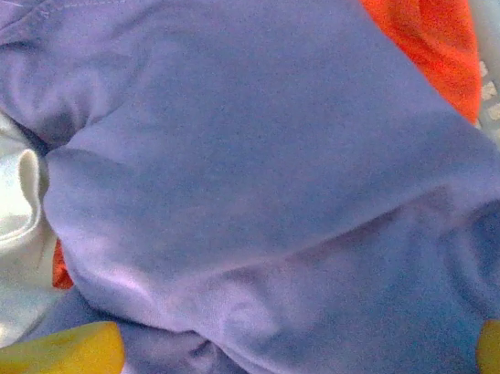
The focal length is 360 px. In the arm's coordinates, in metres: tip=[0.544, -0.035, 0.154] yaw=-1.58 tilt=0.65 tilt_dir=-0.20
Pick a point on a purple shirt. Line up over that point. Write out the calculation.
Purple shirt: at (274, 167)
Spot straight below the gripper: (287, 325)
Offset right in the image ≈ -0.005 m
Offset up in the image ≈ 0.053 m
Image right, in the arm's axes = (cos(yaw), sin(yaw)) = (cos(-1.58), sin(-1.58)) = (-0.009, -1.000)
Image up, in the arm's axes = (-sin(yaw), cos(yaw)) = (1.000, -0.009)
Move = offset right × image right + offset up × image up = -0.005 × (-0.009, -1.000) + 0.053 × (1.000, -0.009) = (0.053, 0.005) m
Target = tip + move = (0.544, -0.035) + (0.053, 0.005) = (0.597, -0.030) m
Length of the move = √(0.053² + 0.005²) = 0.053 m
Lined up to begin with (within 0.02 m)? 0.053 ≥ 0.02, so no
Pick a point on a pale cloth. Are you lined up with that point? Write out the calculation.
Pale cloth: at (18, 194)
Spot straight below the gripper: (287, 325)
Offset right in the image ≈ -0.098 m
Offset up in the image ≈ 0.047 m
Image right, in the arm's axes = (cos(yaw), sin(yaw)) = (cos(-1.58), sin(-1.58)) = (-0.009, -1.000)
Image up, in the arm's axes = (-sin(yaw), cos(yaw)) = (1.000, -0.009)
Move = offset right × image right + offset up × image up = -0.098 × (-0.009, -1.000) + 0.047 × (1.000, -0.009) = (0.048, 0.098) m
Target = tip + move = (0.544, -0.035) + (0.048, 0.098) = (0.592, 0.063) m
Length of the move = √(0.048² + 0.098²) = 0.109 m
Lined up (within 0.02 m)? 0.109 ≥ 0.02, so no
